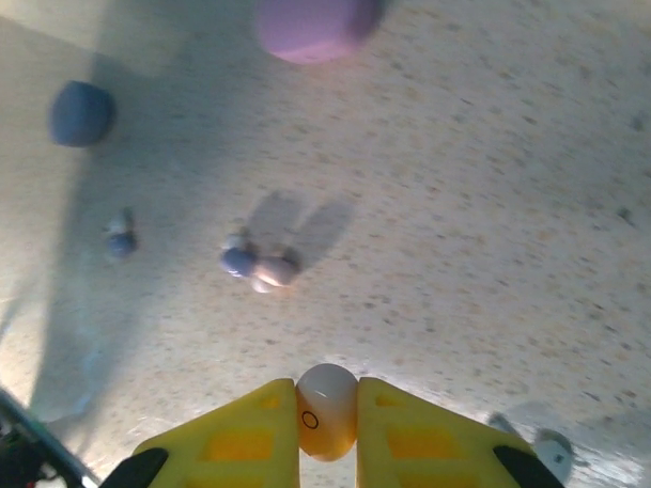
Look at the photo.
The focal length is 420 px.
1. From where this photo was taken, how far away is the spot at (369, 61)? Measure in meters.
About 0.200 meters.
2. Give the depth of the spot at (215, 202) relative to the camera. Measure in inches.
About 10.4 inches.
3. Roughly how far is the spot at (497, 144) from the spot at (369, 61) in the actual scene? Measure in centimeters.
About 7.4 centimeters.
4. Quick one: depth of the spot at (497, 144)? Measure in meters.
About 0.170 meters.
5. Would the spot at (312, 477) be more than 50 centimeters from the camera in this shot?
Nope.
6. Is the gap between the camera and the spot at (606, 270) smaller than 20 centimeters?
Yep.
